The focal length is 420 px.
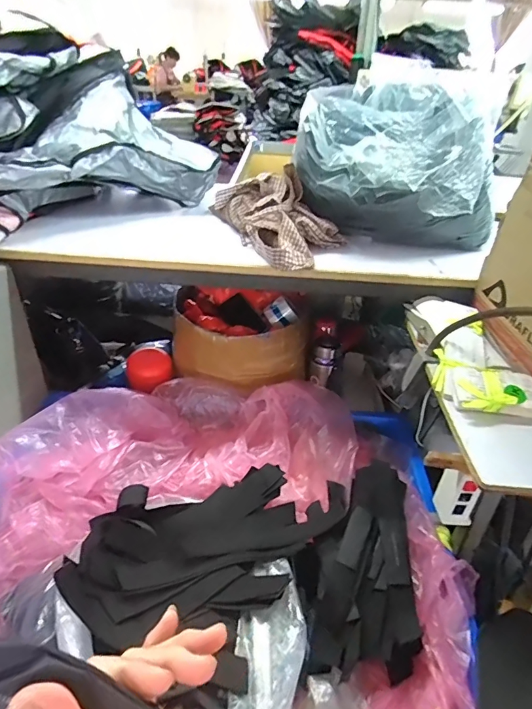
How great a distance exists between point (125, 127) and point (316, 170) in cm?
41.6

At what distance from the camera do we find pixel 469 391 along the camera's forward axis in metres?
0.585

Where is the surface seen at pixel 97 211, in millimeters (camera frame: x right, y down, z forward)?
(-440, -375, 1099)

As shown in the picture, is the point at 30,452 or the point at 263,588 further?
the point at 30,452

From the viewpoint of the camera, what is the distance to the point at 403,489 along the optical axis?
2.602 feet

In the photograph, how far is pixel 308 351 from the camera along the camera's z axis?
1.001 m

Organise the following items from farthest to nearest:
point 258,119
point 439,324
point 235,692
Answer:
point 258,119 > point 439,324 > point 235,692

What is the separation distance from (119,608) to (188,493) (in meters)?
0.259

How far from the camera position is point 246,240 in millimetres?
847

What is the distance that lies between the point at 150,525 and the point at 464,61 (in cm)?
227.6

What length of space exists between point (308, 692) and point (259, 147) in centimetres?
216.9

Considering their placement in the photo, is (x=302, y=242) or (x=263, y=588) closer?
(x=263, y=588)

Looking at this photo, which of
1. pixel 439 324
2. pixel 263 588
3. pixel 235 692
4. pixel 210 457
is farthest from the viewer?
pixel 210 457

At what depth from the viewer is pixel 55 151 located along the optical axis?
31.47 inches

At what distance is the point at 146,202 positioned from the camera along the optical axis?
109.2 centimetres

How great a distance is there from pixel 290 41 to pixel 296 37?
0.036m

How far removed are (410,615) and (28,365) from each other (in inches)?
33.05

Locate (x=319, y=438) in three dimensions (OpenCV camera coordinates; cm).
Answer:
(10.8, 16.9, 84.7)

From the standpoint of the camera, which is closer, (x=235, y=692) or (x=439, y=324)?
(x=235, y=692)

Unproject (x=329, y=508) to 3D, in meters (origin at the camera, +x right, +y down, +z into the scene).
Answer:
(0.119, 0.290, 0.794)

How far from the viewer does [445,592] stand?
640 mm

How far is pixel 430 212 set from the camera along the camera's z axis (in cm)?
76.4

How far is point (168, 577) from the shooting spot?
0.641 meters
